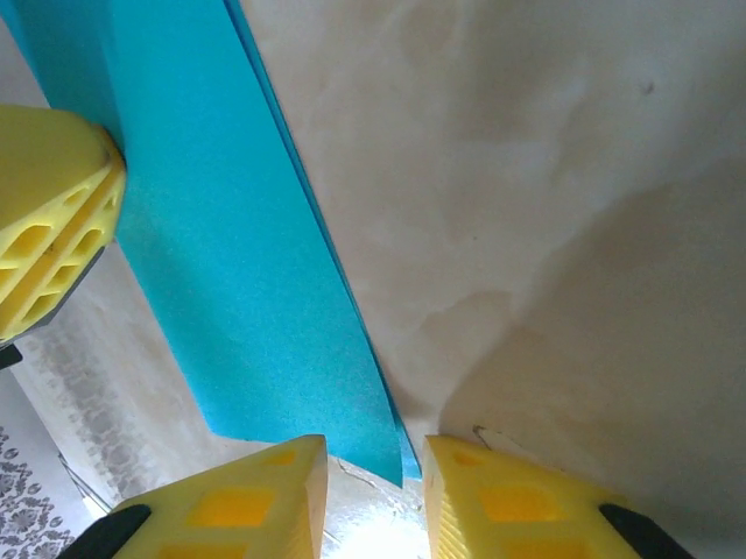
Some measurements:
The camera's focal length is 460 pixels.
Input: how far left right up down to get on the blue paper at x=222, y=238
(Unit: mm) Answer in a sentence.
Output: The alignment correction needed for the blue paper at x=222, y=238 in the tool frame is 37 mm left and 35 mm up.
Input: what is distance of the blue paper at x=222, y=238 to the camera
(Unit: mm) Answer in a sentence.
Output: From the lens, the blue paper at x=222, y=238 is about 109 mm away.
